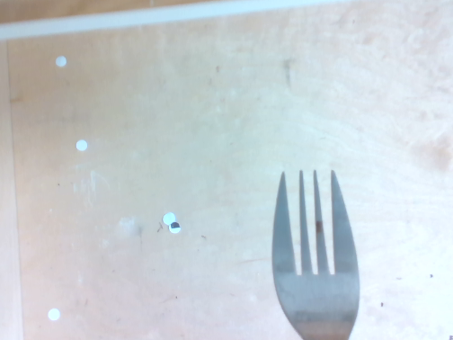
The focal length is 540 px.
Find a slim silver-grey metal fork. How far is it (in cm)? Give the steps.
Position in the image: (317, 285)
Edges: (272, 268), (358, 268)
Size in pixels = 358 − 272 = 86 px
Real size ≈ 5.9 cm
Depth = focal length × real size ÷ size in pixels = 540 × 5.9 ÷ 86 = 37.0 cm
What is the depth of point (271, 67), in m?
0.40
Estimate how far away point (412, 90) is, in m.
0.39
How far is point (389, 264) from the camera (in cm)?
38.0
